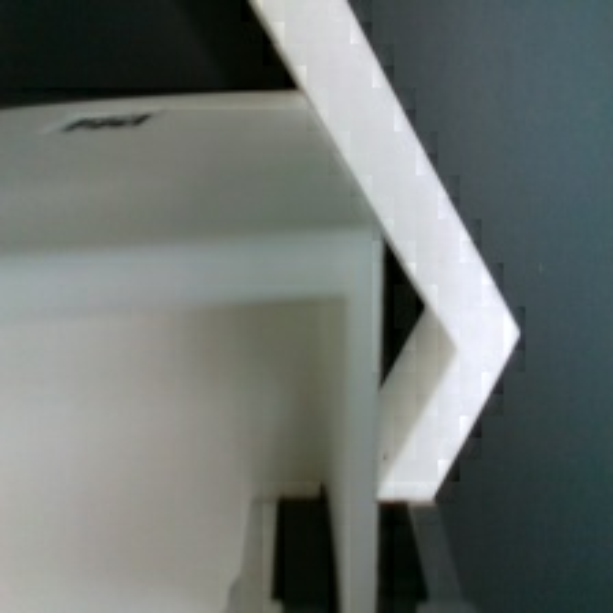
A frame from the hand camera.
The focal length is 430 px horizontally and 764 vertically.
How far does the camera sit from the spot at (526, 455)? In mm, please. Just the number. 222
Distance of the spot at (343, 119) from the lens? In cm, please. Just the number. 14.5
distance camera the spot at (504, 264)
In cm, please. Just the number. 20.0
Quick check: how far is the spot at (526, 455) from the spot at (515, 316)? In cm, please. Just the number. 4.5
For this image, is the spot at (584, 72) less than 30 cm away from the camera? yes
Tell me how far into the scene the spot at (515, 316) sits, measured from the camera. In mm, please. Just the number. 206
